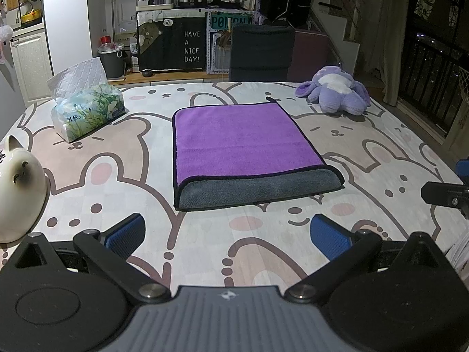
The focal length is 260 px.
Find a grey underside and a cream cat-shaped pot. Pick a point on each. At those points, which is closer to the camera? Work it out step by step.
Grey underside: at (214, 193), depth ≈ 38.8 cm
Cream cat-shaped pot: at (8, 184), depth ≈ 27.5 cm
Depths: 27.5 < 38.8
Closer: cream cat-shaped pot
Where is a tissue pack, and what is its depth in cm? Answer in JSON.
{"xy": [96, 105], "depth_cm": 51.7}
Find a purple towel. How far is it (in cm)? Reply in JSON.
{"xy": [219, 142], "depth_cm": 52.2}
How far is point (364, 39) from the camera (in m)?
2.563
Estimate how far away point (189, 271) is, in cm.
30.2
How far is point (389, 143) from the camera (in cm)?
57.2
